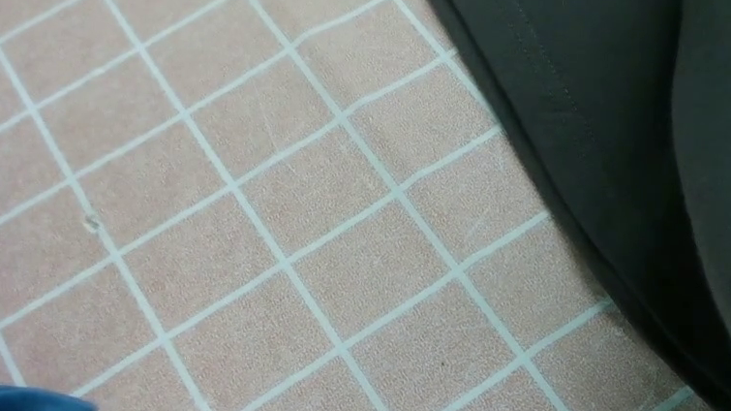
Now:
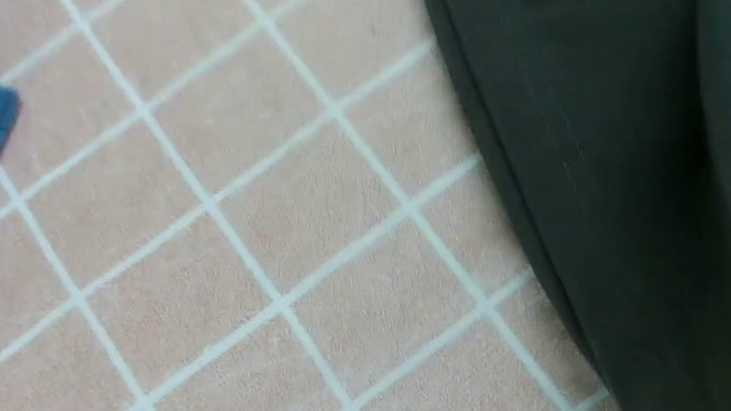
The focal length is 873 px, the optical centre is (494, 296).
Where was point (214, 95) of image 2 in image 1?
out of view
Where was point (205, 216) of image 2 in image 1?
out of view
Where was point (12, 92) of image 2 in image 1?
[91, 407]
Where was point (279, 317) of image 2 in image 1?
out of view
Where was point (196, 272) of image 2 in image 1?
out of view
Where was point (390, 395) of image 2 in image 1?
out of view
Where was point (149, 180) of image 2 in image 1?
out of view
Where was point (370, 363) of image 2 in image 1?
out of view
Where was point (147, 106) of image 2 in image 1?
out of view
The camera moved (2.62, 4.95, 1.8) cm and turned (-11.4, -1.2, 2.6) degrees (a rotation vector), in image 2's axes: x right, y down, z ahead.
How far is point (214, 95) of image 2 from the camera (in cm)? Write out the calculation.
Same point in image 1: out of view, so can't triangulate
Estimated depth ~ 28.0 cm
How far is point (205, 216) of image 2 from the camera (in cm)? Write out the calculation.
Same point in image 1: out of view, so can't triangulate
Estimated depth ~ 27.0 cm
